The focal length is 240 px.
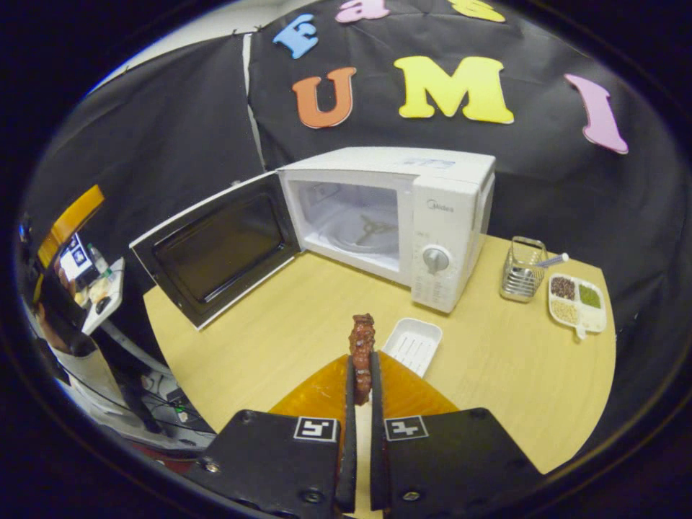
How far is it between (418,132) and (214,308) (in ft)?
2.58

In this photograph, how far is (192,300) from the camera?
39.8 cm

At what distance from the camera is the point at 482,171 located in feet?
0.97

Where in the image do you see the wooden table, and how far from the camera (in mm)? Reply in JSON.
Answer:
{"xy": [265, 346], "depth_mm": 376}

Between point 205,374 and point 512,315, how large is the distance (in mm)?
590

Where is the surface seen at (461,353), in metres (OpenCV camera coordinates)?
(0.183, 0.169, 0.305)

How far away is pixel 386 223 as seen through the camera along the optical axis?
0.58 m

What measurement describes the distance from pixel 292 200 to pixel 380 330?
1.255ft

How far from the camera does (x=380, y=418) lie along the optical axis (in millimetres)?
68

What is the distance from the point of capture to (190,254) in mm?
380

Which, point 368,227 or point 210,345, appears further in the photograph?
point 368,227

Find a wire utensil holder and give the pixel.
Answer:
(523,270)

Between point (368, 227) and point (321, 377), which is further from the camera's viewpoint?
point (368, 227)

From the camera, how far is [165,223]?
32.0cm

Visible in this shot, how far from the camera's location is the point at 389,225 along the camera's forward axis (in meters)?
0.56

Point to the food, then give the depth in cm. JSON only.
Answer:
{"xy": [362, 353], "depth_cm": 13.5}

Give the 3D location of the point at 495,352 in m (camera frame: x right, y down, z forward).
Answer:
(0.241, 0.170, 0.287)

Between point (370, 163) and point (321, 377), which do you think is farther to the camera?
point (370, 163)

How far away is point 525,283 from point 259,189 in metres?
0.61

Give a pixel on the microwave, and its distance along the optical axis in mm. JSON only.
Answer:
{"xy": [424, 216], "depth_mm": 294}

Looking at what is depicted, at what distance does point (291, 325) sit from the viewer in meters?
0.41

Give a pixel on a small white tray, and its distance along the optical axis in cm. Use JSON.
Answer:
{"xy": [416, 344], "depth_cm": 33.1}
